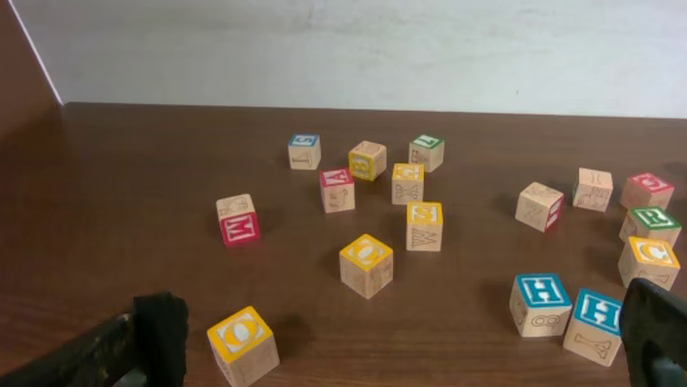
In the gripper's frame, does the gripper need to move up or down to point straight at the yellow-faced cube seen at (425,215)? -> For pointing at the yellow-faced cube seen at (425,215), the required vertical shift in the end effector's frame is down.
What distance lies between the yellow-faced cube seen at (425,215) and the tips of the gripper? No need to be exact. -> The straight-line distance between the gripper tips and the yellow-faced cube seen at (425,215) is 0.26 metres.
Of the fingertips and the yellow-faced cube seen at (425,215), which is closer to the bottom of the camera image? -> The fingertips are nearer the bottom of the camera image than the yellow-faced cube seen at (425,215).
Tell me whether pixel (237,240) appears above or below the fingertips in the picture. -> In the picture, pixel (237,240) is above the fingertips.
